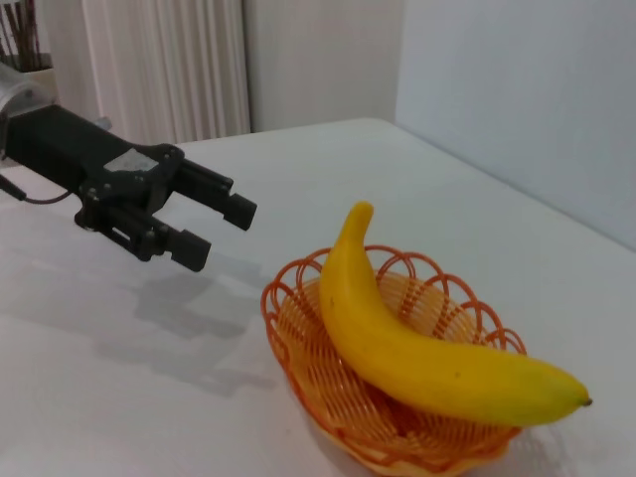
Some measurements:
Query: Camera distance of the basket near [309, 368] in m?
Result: 0.338 m
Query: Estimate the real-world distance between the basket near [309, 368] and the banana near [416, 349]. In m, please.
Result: 0.071 m
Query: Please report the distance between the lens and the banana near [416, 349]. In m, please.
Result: 0.295 m
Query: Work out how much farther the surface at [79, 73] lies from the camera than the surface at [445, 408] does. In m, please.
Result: 1.479 m
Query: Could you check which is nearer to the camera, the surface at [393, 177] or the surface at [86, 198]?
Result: The surface at [86, 198]
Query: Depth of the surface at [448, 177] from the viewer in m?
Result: 0.632 m
